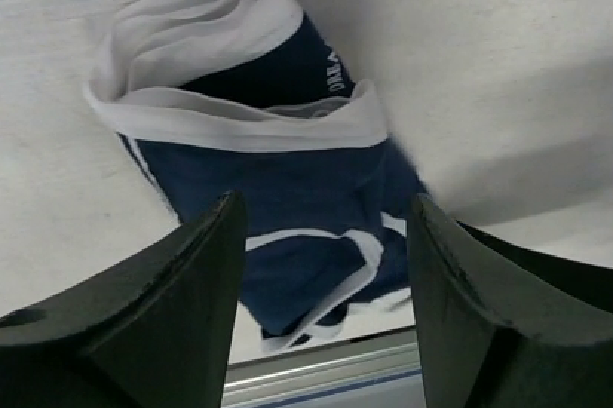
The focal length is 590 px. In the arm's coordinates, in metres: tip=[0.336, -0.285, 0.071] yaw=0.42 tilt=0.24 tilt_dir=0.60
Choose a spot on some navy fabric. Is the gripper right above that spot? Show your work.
Navy fabric: at (328, 190)
Spot straight below the gripper: (312, 141)
Error right in the picture ≈ 0.006 m
Error up in the picture ≈ -0.039 m
Picture right, in the arm's axes = (cos(yaw), sin(yaw)) = (cos(0.42), sin(0.42)) = (0.913, 0.408)
Picture up, in the arm's axes = (-sin(yaw), cos(yaw)) = (-0.408, 0.913)
Move = error right × picture right + error up × picture up = 0.006 × (0.913, 0.408) + (-0.039) × (-0.408, 0.913) = (0.021, -0.033) m
Target = tip + move = (0.336, -0.285) + (0.021, -0.033) = (0.357, -0.318) m
Distance to move = √(0.021² + (-0.033)²) = 0.039 m
Lined up (within 0.02 m)? 0.039 ≥ 0.02, so no
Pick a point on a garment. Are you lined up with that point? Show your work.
Garment: at (220, 86)
Spot straight below the gripper: (312, 141)
Error right in the picture ≈ -0.023 m
Error up in the picture ≈ 0.005 m
Picture right, in the arm's axes = (cos(yaw), sin(yaw)) = (cos(0.42), sin(0.42)) = (0.913, 0.408)
Picture up, in the arm's axes = (-sin(yaw), cos(yaw)) = (-0.408, 0.913)
Move = error right × picture right + error up × picture up = -0.023 × (0.913, 0.408) + 0.005 × (-0.408, 0.913) = (-0.023, -0.005) m
Target = tip + move = (0.336, -0.285) + (-0.023, -0.005) = (0.313, -0.290) m
Distance to move = √((-0.023)² + (-0.005)²) = 0.024 m
Lined up (within 0.02 m)? 0.024 ≥ 0.02, so no
